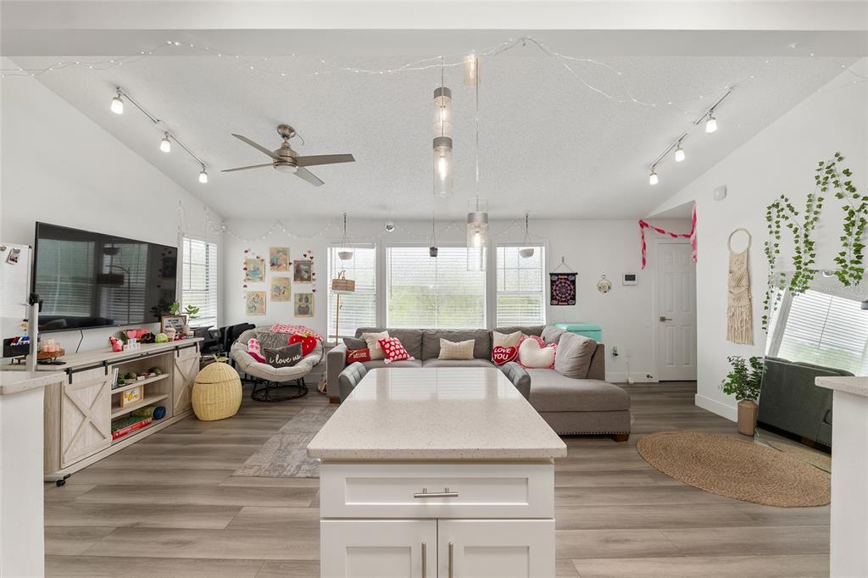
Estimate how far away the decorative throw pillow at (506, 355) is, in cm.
398.0
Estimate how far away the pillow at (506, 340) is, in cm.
423.0
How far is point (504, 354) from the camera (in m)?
3.925
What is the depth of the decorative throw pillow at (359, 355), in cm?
410.0
